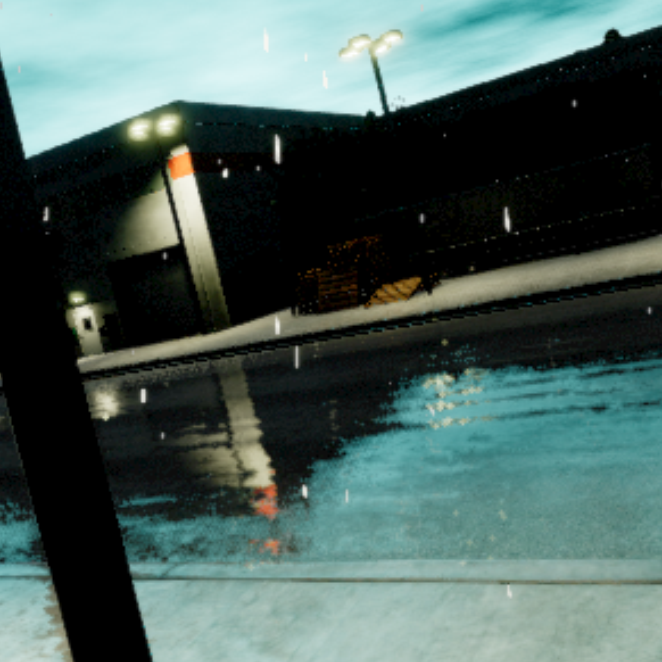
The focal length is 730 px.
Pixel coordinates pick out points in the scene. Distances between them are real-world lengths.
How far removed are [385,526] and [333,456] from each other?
318 cm

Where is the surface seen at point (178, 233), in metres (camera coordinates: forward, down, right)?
(32.79, -4.51, -6.77)

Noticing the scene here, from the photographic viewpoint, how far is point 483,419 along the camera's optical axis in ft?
37.1

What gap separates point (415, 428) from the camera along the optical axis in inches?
464

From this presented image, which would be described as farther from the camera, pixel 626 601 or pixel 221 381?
pixel 221 381

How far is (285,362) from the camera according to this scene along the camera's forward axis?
21.9 m

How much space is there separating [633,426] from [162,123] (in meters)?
27.4

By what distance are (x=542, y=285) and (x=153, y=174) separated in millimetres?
20909

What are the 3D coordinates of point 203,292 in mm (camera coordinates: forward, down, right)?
(35311, -2002, -6029)

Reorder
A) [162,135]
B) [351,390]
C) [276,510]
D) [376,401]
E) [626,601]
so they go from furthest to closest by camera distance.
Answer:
[162,135] → [351,390] → [376,401] → [276,510] → [626,601]

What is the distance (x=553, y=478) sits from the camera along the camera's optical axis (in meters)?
8.41

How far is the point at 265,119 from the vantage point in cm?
3935

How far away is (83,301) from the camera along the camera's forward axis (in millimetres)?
39363

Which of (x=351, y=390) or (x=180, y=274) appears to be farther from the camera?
(x=180, y=274)

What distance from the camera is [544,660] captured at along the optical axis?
194 inches

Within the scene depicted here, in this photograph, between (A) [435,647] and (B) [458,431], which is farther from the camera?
(B) [458,431]

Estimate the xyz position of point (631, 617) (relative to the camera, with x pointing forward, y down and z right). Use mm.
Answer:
(5110, 1925, 2059)

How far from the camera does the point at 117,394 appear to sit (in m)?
24.1

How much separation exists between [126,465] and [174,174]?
899 inches

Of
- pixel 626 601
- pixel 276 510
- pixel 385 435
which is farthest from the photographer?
pixel 385 435

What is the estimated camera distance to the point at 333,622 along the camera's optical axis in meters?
6.14

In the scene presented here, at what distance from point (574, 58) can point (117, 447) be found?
1577 inches

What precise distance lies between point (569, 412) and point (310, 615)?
5.65m
